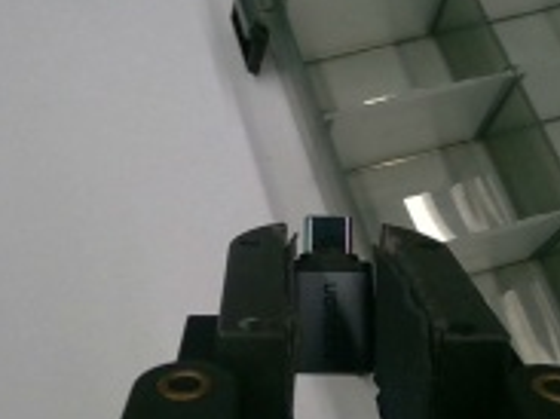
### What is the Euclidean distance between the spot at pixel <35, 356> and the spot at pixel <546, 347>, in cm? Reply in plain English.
From the spot at pixel <35, 356> to the spot at pixel <546, 347> it is 16.5 centimetres.

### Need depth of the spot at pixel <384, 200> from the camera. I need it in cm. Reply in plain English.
From the viewpoint of this photo, the spot at pixel <384, 200> is 23.6 centimetres away.

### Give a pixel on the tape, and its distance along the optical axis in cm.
I can't tell, because I don't see any tape.

